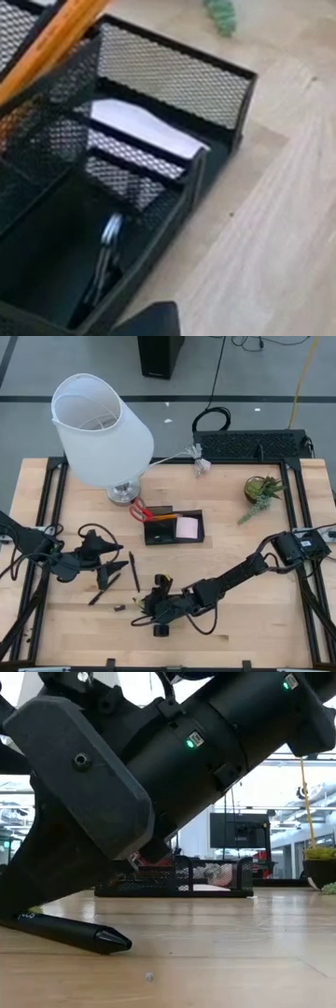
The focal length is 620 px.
How far from the organizer seen at (25, 163) is point (316, 22)?

Approximately 0.371 m.

I need to know: is the organizer seen at (25, 163) nearer the camera than point (125, 68) is?

Yes

Depth to the orange pencil seen at (35, 51), please.

Roughly 0.267 m.

quick q: point (316, 22) farther from cam than point (306, 333)?

Yes

Guess how far point (0, 183) is from the lens.

That's 0.270 m.

How far apart are the orange pencil seen at (35, 51) and point (144, 150) in real space, point to point?

It's about 0.068 m.

